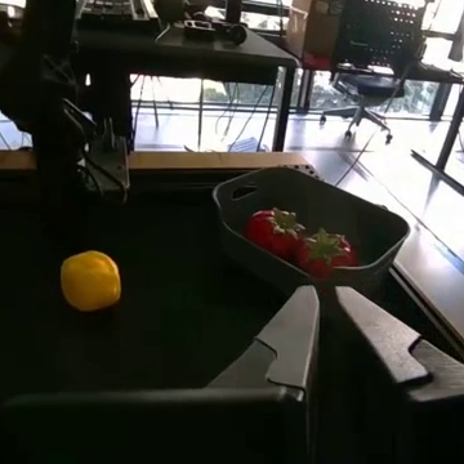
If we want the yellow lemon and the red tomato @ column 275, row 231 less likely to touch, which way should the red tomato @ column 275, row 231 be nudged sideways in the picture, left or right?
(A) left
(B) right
B

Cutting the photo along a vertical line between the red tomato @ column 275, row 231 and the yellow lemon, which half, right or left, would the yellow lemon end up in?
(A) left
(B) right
A

